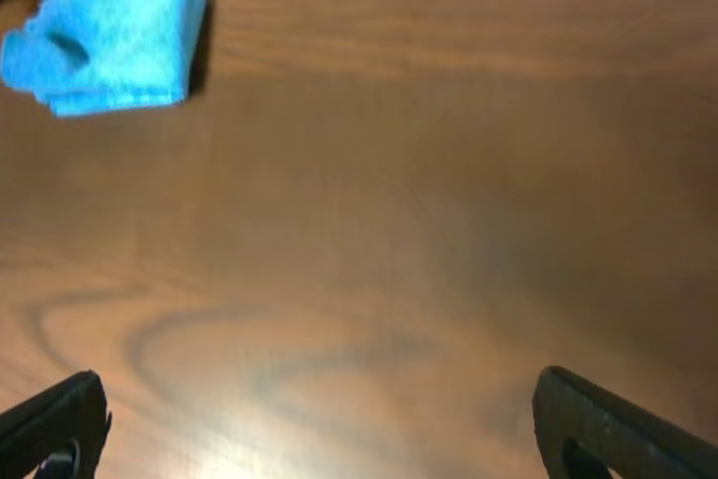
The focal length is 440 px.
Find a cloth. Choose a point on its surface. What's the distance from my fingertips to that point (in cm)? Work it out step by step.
Where the fingertips would meet: at (310, 405), depth ≈ 9.5 cm
Cloth: at (99, 55), depth ≈ 34.9 cm
Forward = object depth − fingertip depth = 34.9 − 9.5 = 25.4 cm
Right of the fingertips ≈ -16.8 cm
Down from the fingertips ≈ -18.4 cm
Total distance = √(forward² + right² + down²) = √(25.4² + (-16.8)² + (-18.4)²) = 35.6 cm
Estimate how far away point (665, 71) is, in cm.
26.2
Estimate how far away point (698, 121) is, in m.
0.25
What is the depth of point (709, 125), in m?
0.25
